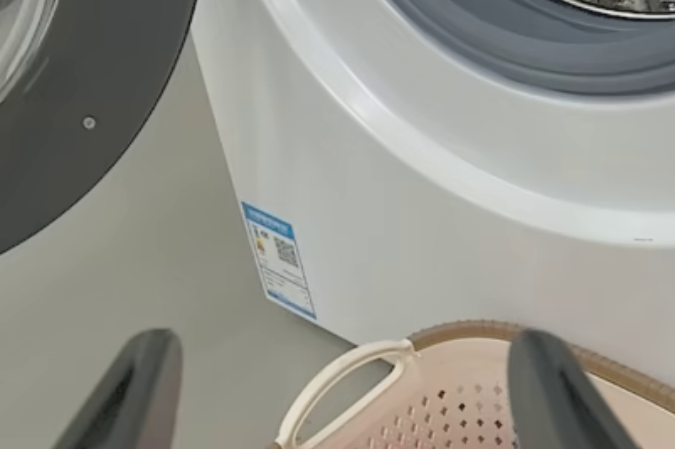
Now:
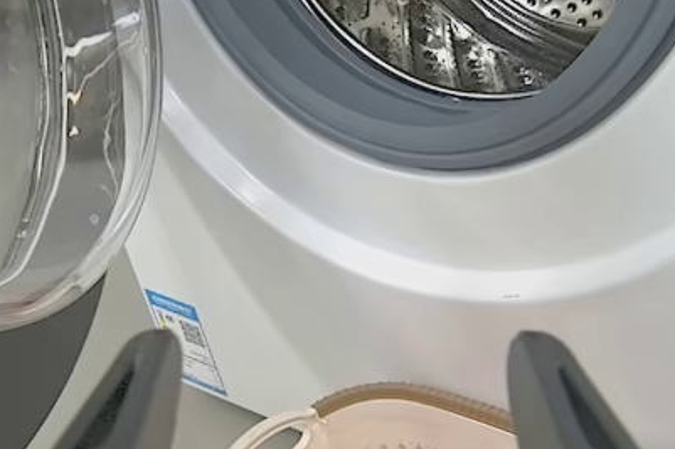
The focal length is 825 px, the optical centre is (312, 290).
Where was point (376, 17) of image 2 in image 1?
out of view
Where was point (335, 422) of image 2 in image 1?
[430, 357]
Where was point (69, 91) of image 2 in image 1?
moved
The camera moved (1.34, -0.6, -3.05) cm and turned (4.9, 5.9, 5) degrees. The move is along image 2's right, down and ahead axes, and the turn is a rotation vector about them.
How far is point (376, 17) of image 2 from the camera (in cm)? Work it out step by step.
Same point in image 1: out of view, so can't triangulate
Depth ~ 81.1 cm
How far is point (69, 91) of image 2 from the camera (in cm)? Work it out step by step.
Same point in image 1: it moved, so can't triangulate
Depth ~ 38.7 cm
